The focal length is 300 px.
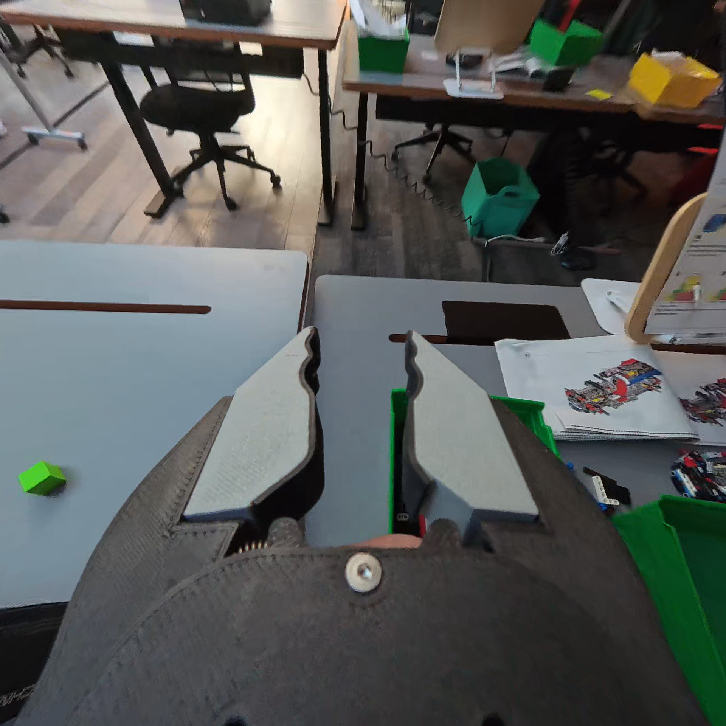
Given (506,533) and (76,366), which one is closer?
(506,533)

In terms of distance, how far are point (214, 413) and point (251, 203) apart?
226.2 cm

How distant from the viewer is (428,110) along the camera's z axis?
52.60 inches

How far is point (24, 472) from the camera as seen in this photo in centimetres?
34.7

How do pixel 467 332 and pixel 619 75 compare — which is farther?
pixel 619 75

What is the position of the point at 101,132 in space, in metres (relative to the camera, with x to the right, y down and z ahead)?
(-2.045, -1.802, 2.382)

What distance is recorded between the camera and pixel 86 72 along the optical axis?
298.7 centimetres

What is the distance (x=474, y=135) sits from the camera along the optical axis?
2694 mm

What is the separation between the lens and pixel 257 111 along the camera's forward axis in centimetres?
268.3

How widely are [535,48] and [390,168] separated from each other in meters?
1.021

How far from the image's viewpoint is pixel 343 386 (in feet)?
1.719

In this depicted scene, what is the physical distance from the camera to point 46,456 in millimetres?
382

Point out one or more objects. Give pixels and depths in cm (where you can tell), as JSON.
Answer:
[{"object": "office chair", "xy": [200, 114], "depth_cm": 161.3}, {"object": "green cube", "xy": [42, 477], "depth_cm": 34.5}, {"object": "green bin", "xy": [522, 412]}]

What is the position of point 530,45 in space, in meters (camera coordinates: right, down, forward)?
(0.871, -1.650, 1.585)

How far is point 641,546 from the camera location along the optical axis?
380 millimetres

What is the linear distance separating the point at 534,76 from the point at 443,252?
0.826 m

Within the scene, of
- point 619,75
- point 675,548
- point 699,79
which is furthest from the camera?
point 619,75

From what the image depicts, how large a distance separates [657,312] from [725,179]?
19.4 centimetres
